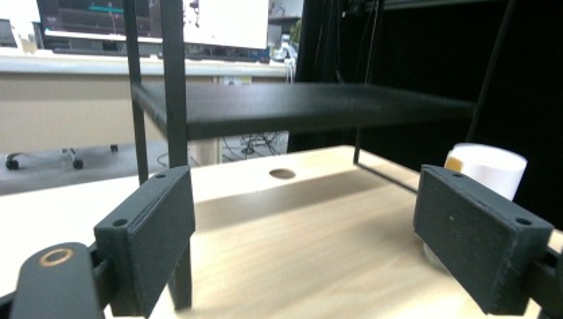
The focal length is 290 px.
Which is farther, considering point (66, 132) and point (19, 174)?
point (19, 174)

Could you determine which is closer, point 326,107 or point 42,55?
point 326,107

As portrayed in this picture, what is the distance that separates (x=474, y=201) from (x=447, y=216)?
1.2 cm

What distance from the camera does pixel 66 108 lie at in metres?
1.201

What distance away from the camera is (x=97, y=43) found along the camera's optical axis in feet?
4.914

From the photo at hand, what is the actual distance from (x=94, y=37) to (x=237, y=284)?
1.648 metres

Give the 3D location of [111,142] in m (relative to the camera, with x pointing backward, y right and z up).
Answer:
(-1.323, -0.778, 0.080)

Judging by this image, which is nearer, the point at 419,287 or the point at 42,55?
the point at 419,287

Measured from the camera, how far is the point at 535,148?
82.4cm

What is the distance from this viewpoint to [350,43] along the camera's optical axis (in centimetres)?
128.7

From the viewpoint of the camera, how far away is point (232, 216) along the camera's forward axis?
0.418 m

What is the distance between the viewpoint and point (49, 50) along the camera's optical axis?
1378 millimetres

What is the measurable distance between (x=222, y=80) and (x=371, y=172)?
41.13 inches

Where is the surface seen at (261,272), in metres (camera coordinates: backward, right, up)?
(-0.316, -0.021, -0.123)

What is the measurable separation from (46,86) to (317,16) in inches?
46.78

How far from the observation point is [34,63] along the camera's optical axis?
3.602 feet

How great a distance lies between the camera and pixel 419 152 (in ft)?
3.503

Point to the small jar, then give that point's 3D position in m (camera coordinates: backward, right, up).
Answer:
(485, 167), at (-0.214, 0.151, -0.006)
